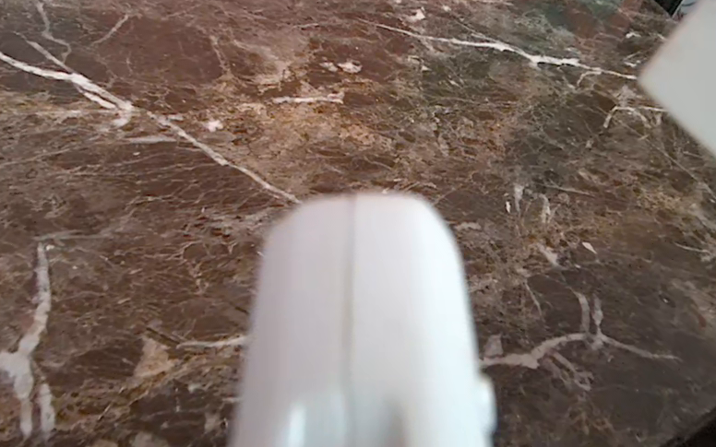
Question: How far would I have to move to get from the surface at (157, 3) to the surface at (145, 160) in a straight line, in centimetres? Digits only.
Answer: 12.9

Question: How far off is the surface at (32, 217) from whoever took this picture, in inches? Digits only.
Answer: 9.9

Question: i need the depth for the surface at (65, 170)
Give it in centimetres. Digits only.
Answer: 27.1

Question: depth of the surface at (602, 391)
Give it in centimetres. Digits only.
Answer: 27.3

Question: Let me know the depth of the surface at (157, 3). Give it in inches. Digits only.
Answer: 14.6

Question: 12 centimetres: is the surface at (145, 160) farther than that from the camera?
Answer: yes

